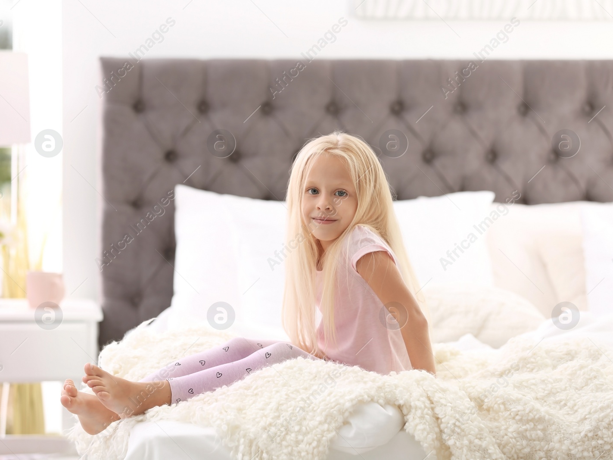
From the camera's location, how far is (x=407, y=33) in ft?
6.42

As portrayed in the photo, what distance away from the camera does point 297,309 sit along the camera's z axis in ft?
3.63

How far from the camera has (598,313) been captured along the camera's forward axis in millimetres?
1513

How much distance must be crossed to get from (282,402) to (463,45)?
1597 millimetres

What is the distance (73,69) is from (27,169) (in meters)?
0.46

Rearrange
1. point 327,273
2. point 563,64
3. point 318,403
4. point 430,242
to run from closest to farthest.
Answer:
point 318,403 < point 327,273 < point 430,242 < point 563,64

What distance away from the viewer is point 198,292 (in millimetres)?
1525

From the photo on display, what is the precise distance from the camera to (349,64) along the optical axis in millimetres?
1838

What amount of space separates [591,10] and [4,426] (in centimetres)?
253

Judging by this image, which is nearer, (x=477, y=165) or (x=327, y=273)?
(x=327, y=273)

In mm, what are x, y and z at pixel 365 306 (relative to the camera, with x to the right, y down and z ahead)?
(108, 139, 1029)

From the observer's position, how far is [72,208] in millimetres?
1835

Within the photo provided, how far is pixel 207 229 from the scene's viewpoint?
5.34 feet

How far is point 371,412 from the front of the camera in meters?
0.74

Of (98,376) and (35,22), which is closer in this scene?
(98,376)

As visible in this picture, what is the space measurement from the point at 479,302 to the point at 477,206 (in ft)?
1.53

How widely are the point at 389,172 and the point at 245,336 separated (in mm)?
851

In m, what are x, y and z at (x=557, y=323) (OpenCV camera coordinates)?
(0.49, 0.18, 1.10)

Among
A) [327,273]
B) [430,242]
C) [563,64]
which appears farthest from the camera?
[563,64]

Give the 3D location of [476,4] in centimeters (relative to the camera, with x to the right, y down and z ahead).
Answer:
(59, -78, 196)

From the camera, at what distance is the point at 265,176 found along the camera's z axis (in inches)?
71.6

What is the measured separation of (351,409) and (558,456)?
280 millimetres

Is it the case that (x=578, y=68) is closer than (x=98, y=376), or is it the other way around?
(x=98, y=376)
